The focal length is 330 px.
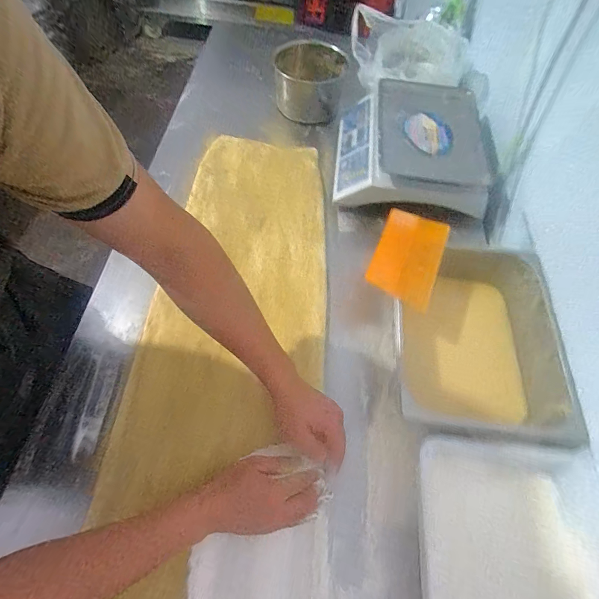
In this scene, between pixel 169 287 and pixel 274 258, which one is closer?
pixel 169 287

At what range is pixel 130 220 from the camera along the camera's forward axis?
0.351 metres

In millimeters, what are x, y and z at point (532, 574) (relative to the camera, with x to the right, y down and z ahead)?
(303, 358, 433)

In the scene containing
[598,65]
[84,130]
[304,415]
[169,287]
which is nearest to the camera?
[84,130]

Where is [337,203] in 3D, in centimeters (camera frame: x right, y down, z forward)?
(8.6, -21.8, 75.4)

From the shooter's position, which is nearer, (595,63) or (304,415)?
(304,415)

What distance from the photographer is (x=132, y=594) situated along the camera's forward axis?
44.3cm

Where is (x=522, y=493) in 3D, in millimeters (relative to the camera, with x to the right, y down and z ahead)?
(317, 277, 474)

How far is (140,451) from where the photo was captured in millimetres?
502

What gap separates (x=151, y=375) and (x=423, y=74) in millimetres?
1156

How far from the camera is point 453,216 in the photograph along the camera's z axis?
0.726 metres

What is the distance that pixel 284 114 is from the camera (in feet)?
3.057

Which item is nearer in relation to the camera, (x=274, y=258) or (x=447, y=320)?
(x=447, y=320)

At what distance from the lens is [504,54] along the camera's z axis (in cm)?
76.8

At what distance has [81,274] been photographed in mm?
752

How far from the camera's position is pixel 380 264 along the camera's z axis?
628mm

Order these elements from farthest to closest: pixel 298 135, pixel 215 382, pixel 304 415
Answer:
pixel 298 135 > pixel 215 382 > pixel 304 415

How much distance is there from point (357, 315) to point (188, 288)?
34.7 cm

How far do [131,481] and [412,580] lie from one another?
0.413m

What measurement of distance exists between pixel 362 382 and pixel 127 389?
15.47 inches

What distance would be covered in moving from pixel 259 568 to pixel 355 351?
13.59 inches

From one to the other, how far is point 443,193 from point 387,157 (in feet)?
0.457

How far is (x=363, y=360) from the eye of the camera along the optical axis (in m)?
0.594
